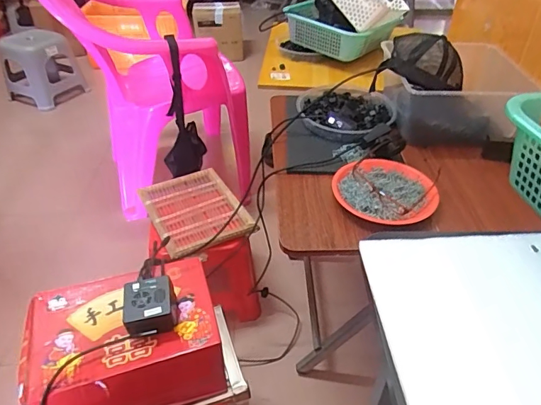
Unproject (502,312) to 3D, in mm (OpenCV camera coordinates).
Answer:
(204, 97, 381)

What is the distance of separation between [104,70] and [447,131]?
977mm

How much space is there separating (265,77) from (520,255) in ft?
3.74

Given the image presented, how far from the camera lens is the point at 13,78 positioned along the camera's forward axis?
2.10m

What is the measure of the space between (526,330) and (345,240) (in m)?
0.39

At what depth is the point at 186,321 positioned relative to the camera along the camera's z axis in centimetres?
72.2

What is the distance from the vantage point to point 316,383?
1102 mm

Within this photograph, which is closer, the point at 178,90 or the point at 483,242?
the point at 483,242

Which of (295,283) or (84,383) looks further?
(295,283)

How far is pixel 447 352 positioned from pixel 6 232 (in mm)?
1577

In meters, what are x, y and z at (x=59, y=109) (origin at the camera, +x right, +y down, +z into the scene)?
(-1.014, -0.449, 2.175)

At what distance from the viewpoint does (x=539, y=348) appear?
353 mm

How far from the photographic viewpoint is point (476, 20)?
156.3 cm

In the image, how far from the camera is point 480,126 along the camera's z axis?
0.99 meters

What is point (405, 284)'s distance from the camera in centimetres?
40.7

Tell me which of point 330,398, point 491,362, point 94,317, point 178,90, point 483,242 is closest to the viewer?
point 491,362

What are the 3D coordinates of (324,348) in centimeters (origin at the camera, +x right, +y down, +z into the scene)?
(13.1, 35.1, 106.3)

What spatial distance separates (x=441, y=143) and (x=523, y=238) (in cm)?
59.4

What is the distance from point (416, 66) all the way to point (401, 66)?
41mm

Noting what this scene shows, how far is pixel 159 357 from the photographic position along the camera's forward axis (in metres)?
0.68

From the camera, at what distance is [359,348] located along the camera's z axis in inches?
46.03

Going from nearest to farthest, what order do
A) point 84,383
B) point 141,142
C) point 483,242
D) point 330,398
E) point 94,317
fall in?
point 483,242
point 84,383
point 94,317
point 330,398
point 141,142

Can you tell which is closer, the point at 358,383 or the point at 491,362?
the point at 491,362
